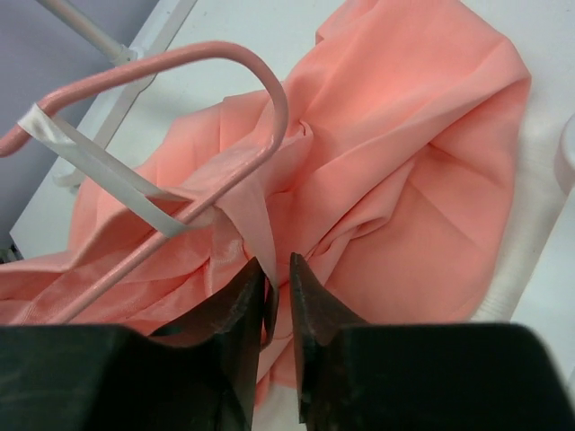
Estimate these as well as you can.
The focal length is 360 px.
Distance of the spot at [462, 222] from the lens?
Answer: About 20.3 cm
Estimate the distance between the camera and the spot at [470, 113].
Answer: About 20.2 cm
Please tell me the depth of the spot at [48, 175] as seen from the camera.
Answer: About 53.6 cm
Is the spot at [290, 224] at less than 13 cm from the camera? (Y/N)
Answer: N
